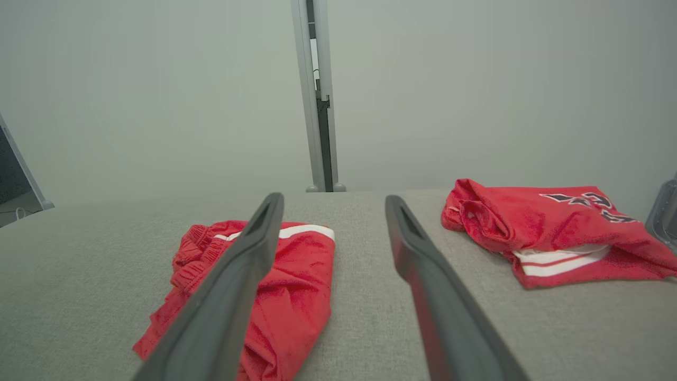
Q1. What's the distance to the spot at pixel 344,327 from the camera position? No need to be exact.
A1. 8 inches.

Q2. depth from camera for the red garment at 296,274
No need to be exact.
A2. 9 inches.

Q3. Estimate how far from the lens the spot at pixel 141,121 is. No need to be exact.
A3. 29 inches.

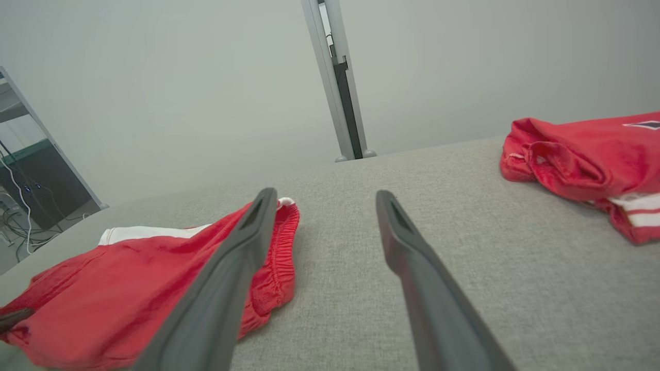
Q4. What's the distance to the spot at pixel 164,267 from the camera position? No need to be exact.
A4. 10 inches.

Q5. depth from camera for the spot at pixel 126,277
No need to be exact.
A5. 10 inches.

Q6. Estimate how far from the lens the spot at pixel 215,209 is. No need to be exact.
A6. 15 inches.

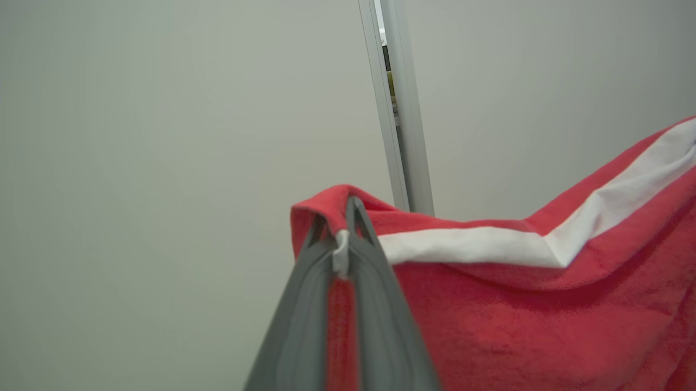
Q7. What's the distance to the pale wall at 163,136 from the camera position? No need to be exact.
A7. 15 inches.

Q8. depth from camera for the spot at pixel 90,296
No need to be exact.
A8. 15 inches.

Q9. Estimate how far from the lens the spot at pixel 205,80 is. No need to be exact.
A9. 15 inches.

